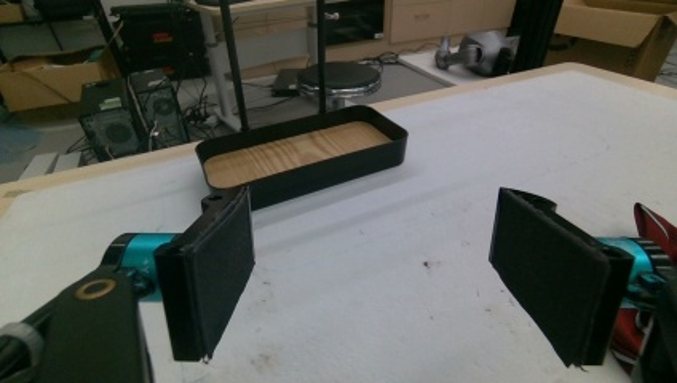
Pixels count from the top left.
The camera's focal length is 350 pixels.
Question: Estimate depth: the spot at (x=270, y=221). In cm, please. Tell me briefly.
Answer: Looks like 29.4 cm.

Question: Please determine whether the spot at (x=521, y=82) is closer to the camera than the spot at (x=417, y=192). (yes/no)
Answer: No

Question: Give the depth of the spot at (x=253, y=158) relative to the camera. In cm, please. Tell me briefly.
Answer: 35.9 cm from the camera.

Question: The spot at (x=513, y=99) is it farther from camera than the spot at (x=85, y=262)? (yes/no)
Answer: Yes

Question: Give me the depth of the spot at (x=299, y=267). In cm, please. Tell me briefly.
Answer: About 25.2 cm.

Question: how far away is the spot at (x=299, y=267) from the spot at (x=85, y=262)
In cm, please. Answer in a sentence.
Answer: They're about 16.4 cm apart.

